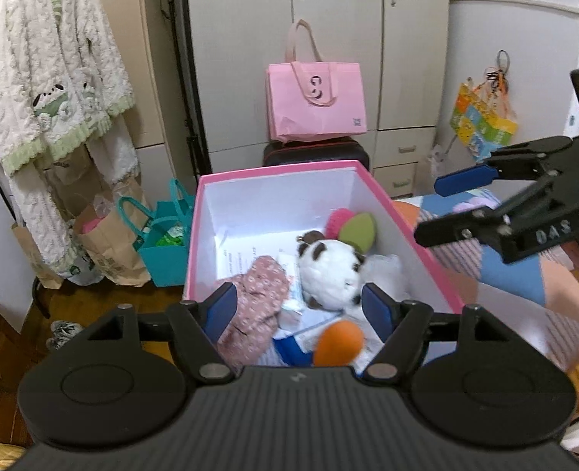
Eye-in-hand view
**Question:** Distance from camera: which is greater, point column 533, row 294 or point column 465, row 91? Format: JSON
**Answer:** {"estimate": "point column 465, row 91"}

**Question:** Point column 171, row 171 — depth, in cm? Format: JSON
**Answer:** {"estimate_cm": 113.9}

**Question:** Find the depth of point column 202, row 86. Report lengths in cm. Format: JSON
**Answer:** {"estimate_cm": 85.4}

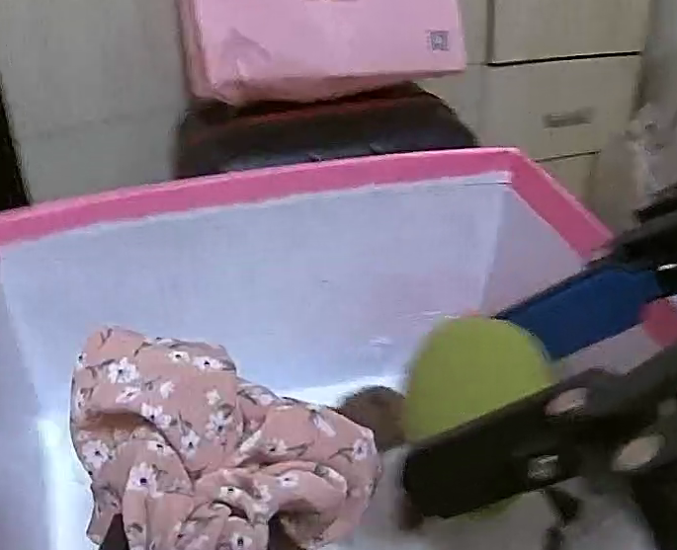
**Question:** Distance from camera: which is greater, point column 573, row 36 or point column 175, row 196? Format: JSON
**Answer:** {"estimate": "point column 573, row 36"}

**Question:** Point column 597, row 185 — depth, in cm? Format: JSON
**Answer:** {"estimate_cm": 132.6}

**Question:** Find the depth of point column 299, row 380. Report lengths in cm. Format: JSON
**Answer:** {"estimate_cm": 31.7}

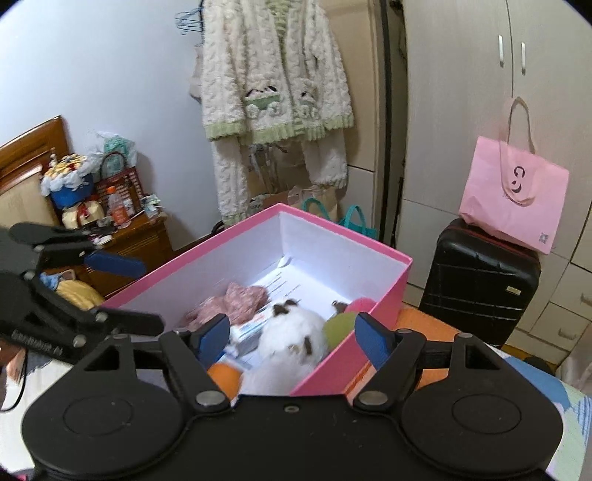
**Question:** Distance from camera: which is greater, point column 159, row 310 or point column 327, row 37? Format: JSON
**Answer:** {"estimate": "point column 327, row 37"}

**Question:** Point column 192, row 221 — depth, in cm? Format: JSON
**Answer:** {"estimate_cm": 154.1}

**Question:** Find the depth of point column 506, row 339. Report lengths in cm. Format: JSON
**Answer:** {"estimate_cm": 65.9}

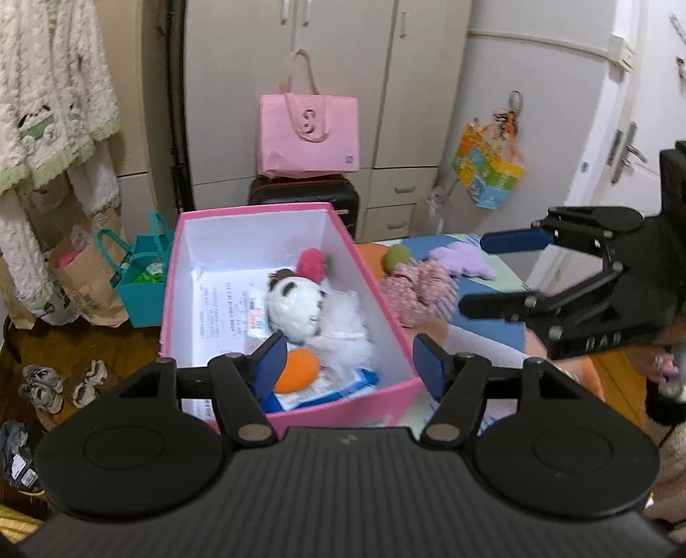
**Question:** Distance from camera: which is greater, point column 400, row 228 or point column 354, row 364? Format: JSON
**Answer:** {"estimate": "point column 400, row 228"}

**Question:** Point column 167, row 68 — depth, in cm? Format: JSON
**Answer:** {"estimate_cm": 92.5}

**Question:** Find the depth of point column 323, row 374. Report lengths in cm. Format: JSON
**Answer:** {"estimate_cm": 32.7}

